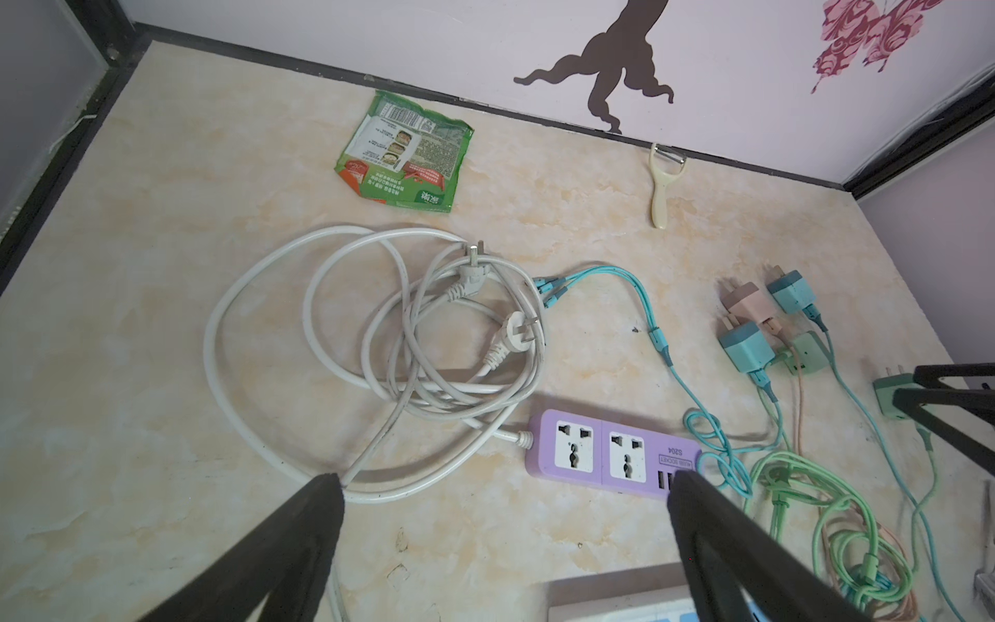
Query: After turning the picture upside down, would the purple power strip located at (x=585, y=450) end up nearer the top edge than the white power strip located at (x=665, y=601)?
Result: no
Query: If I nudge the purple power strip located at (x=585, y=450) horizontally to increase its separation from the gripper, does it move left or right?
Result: right
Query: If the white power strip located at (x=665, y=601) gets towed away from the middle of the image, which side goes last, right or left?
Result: left
